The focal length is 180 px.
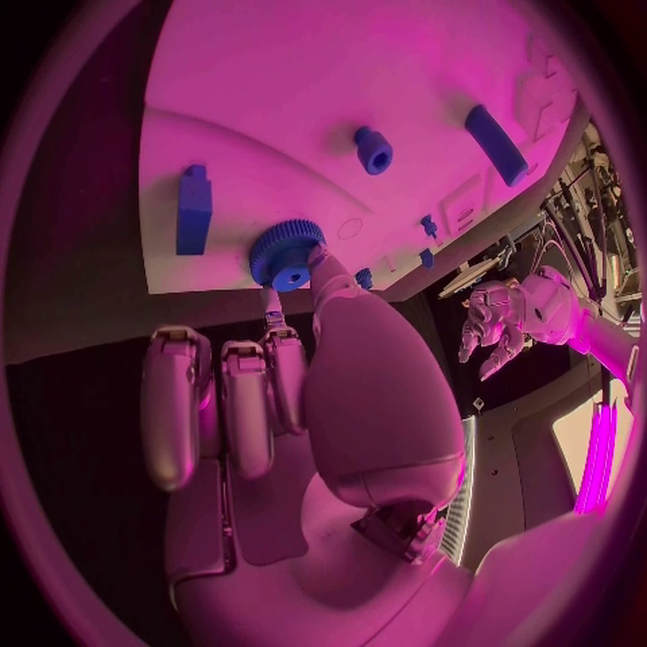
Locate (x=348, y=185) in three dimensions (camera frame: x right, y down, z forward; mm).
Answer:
(18, -67, 97)

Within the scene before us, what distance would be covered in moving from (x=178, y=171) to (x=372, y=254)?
184mm

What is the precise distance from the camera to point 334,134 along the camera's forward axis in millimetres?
65

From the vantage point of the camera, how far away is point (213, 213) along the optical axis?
78 millimetres

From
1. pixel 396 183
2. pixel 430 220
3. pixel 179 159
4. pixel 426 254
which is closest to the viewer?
pixel 179 159

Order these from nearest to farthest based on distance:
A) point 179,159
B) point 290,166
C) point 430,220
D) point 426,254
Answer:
1. point 179,159
2. point 290,166
3. point 430,220
4. point 426,254

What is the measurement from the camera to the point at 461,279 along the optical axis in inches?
52.03

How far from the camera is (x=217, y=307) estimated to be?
0.18 metres

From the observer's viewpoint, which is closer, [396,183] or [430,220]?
[396,183]

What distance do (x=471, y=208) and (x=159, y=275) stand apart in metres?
0.32

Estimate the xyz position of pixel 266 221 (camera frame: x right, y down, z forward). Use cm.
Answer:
(-3.1, -4.9, 10.0)

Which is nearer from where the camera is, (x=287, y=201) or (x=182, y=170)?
(x=182, y=170)

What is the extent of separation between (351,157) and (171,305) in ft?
0.54

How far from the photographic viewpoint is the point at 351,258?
0.598ft

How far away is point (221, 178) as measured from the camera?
0.06 m

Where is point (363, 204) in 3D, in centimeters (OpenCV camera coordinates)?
(3.1, -6.7, 11.6)

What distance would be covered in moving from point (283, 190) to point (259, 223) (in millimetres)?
23

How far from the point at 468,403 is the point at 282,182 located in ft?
11.22

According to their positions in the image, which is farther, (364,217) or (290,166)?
(364,217)

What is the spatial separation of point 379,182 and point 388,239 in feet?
0.27

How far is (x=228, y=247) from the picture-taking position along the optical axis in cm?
10.3

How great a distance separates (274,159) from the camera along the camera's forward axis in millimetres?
67

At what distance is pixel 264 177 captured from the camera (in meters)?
0.07
